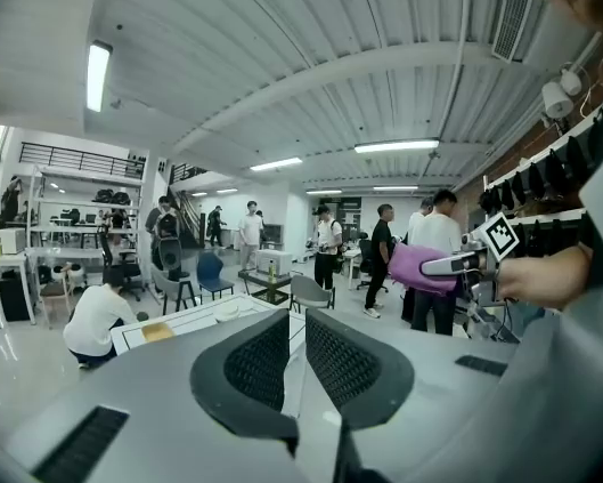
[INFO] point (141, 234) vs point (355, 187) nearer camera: point (141, 234)
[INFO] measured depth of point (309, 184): 6.2 m
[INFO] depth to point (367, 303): 2.9 m
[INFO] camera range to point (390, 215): 2.8 m
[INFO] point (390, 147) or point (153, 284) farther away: point (153, 284)
